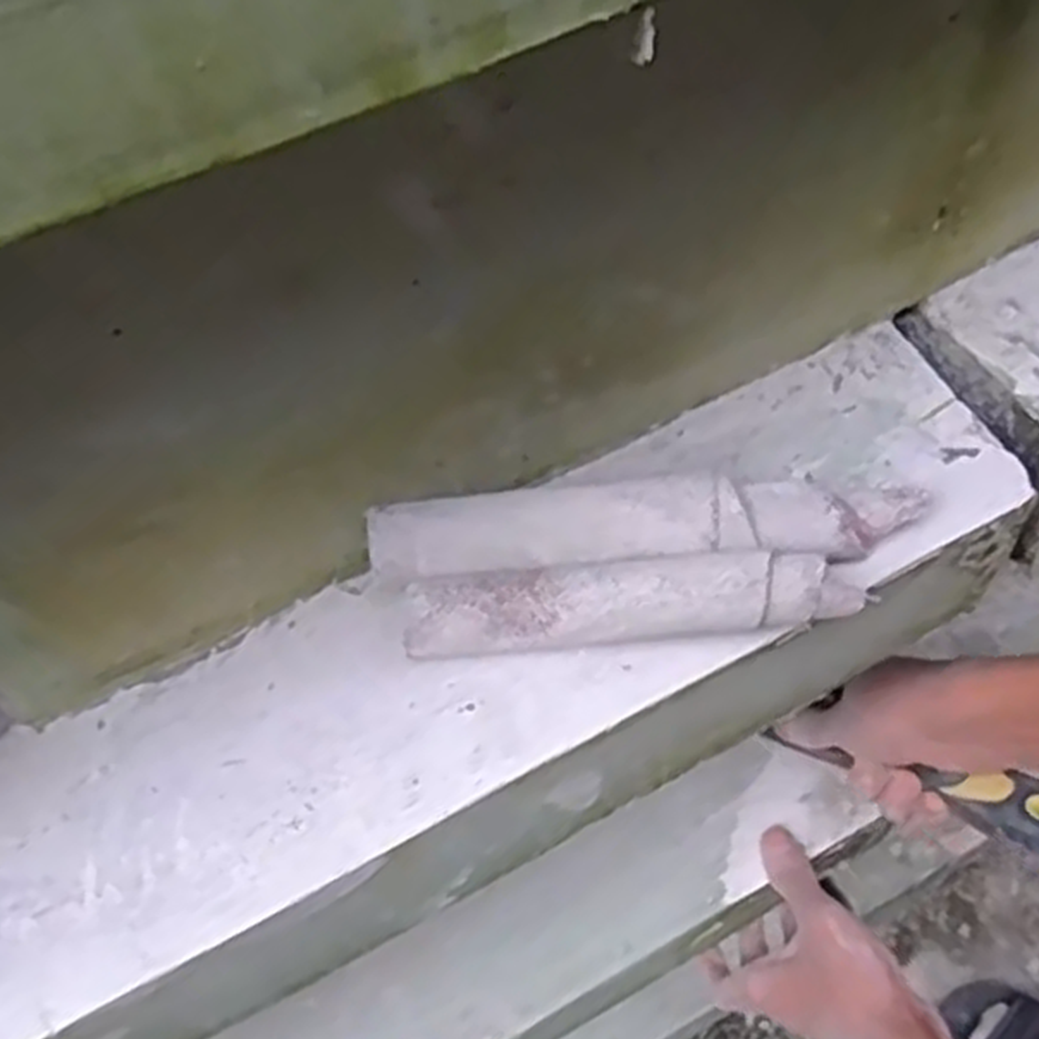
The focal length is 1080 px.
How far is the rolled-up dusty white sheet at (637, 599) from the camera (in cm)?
31.4
